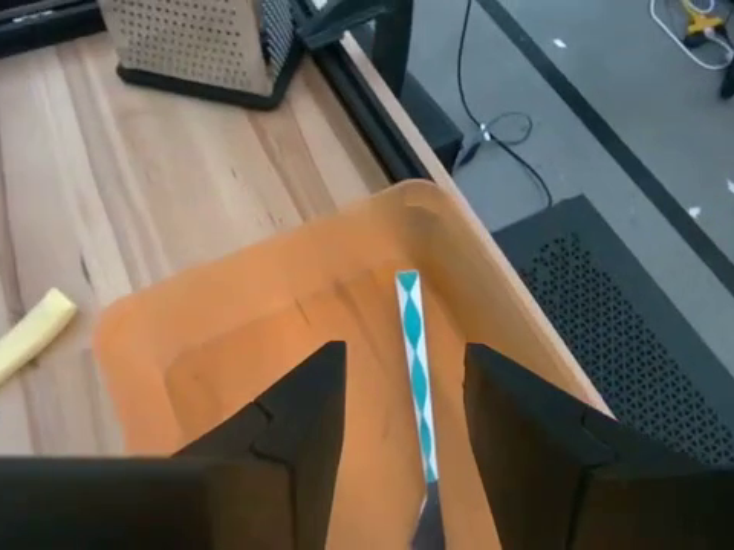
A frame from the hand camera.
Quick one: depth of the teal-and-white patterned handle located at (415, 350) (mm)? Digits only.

281

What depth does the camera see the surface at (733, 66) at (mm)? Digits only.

1570

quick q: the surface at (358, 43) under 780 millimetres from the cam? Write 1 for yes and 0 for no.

1

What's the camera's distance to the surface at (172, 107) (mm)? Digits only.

365

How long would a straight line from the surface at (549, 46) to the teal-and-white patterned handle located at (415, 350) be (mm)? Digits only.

1730

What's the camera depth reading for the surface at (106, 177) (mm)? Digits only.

335

